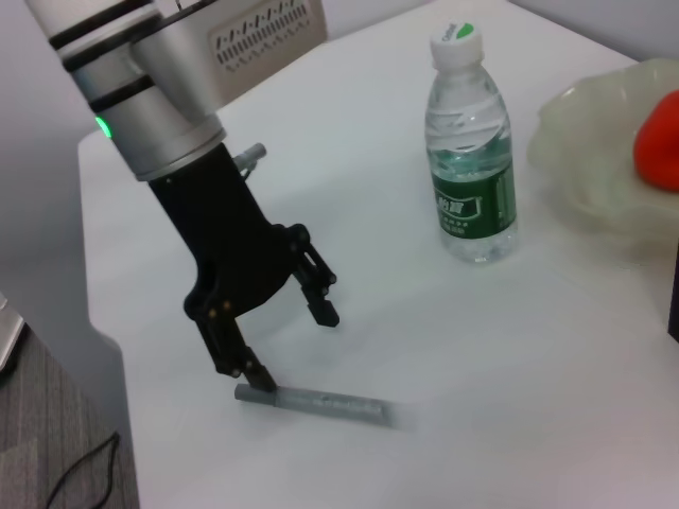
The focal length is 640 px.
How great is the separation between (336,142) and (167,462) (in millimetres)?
388

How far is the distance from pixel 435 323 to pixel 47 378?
1422mm

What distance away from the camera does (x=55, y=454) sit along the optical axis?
141.8cm

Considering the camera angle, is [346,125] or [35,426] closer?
[346,125]

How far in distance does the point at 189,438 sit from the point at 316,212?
0.248 metres

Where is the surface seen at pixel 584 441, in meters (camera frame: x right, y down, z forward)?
(0.138, 0.108, 0.377)

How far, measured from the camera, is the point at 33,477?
1384mm

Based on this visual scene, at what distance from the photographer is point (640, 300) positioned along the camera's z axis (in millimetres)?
444

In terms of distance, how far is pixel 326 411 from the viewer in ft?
1.400

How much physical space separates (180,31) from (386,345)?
0.843 feet

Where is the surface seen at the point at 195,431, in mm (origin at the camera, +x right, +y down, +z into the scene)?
(-104, 121, 447)

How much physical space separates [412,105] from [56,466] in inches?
45.18

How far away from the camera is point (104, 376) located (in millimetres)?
1070

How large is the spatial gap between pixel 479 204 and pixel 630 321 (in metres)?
0.129

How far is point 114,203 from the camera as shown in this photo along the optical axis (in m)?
0.706

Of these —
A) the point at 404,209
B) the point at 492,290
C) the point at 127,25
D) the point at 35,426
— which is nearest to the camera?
the point at 127,25

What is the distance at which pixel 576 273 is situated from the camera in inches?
18.78

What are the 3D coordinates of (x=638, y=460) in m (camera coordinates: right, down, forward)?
(0.162, 0.114, 0.361)

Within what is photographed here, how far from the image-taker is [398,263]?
0.528 meters

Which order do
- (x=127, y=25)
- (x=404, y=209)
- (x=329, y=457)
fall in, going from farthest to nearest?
(x=404, y=209) → (x=329, y=457) → (x=127, y=25)

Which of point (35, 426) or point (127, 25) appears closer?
point (127, 25)

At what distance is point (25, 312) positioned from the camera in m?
0.962

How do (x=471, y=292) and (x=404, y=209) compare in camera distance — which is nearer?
(x=471, y=292)
